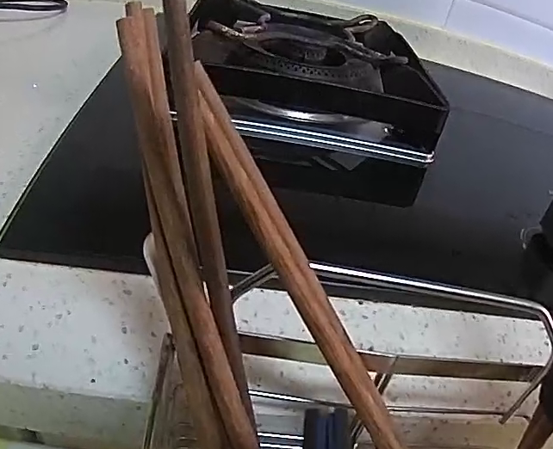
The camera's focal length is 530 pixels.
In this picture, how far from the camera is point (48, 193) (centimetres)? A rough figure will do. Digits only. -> 28
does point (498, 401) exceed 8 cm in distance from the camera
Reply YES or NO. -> YES.
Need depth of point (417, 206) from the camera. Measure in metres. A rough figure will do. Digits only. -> 0.34
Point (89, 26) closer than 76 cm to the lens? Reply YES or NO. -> YES.
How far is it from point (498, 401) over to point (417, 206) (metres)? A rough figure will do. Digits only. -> 0.17
